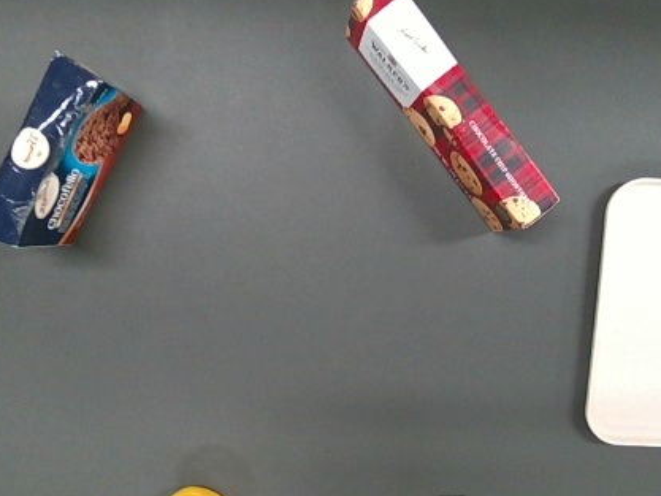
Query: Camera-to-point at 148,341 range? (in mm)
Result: 595 millimeters.
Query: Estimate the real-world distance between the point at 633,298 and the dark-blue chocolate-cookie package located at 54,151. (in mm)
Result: 539 millimeters.
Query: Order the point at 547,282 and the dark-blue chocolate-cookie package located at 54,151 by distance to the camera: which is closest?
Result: The dark-blue chocolate-cookie package located at 54,151.
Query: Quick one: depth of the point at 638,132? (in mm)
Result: 604 millimeters.
